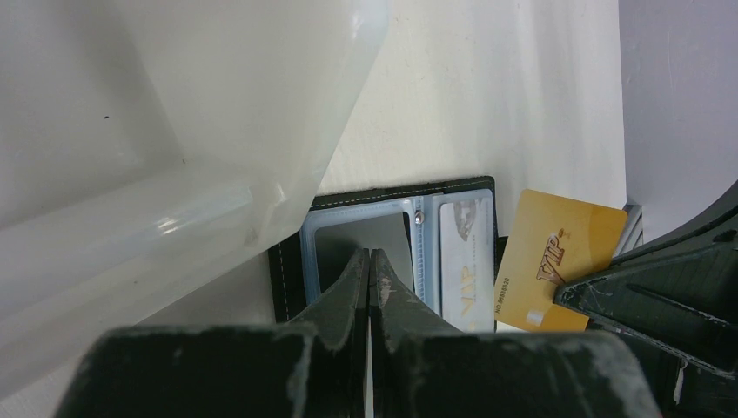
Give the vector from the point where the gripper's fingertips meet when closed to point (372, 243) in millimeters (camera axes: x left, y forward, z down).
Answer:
(-1, 7, -5)

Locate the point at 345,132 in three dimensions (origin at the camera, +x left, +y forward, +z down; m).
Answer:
(0.012, 0.153, -0.032)

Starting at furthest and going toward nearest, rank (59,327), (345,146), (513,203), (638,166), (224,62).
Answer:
(638,166)
(513,203)
(345,146)
(224,62)
(59,327)

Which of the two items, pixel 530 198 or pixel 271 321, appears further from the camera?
pixel 530 198

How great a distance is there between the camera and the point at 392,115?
6.79 inches

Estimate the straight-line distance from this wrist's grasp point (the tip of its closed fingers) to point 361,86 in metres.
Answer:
0.071

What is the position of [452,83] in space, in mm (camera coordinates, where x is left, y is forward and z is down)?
(-42, 204, -69)

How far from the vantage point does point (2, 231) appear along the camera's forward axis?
8.2 centimetres

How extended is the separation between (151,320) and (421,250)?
113 millimetres

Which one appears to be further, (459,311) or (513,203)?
(513,203)

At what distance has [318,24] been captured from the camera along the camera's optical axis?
141 millimetres

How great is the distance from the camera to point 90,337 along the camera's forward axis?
69 mm

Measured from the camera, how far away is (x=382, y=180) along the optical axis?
169mm

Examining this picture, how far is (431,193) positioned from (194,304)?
116 mm

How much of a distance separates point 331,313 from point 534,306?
17.3 cm

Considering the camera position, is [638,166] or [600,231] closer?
[600,231]

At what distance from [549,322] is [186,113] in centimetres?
21.1

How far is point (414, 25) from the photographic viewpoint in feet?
0.591

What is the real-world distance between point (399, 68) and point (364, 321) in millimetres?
129

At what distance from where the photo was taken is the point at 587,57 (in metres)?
0.364

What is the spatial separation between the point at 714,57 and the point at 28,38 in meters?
0.616

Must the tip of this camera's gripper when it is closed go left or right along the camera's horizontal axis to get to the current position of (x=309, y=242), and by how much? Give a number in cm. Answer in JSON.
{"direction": "left", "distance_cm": 2.1}

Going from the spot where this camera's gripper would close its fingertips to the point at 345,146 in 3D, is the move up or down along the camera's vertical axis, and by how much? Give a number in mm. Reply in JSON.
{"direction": "up", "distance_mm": 44}

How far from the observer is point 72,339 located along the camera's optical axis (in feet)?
0.217

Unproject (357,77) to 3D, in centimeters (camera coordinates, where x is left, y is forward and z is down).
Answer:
(0.7, 15.6, -5.5)

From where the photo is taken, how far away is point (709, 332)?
182 mm

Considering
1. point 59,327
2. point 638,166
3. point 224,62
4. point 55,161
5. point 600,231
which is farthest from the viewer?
point 638,166
